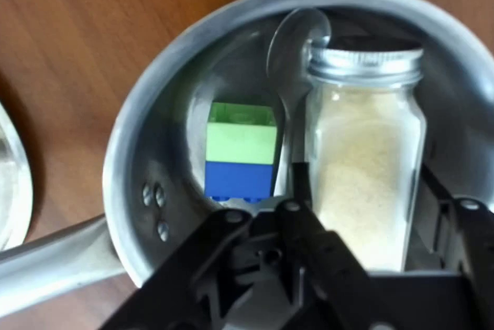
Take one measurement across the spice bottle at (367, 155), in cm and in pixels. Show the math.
Actual size ≈ 4.5 cm
Opposite edges: (305, 154), (421, 157)
Size in pixels = √((421 − 305)² + (157 − 154)²) = 116 px
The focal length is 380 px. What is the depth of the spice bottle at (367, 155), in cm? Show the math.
Distance from the camera = focal length × actual size ÷ size in pixels = 380 × 4.5 ÷ 116 = 14.7 cm
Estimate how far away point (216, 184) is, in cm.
17.9
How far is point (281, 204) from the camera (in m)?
0.127
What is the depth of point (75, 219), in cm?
22.2
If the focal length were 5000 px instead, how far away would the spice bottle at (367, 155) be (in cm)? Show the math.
Distance from the camera = focal length × actual size ÷ size in pixels = 5000 × 4.5 ÷ 116 = 194.0 cm
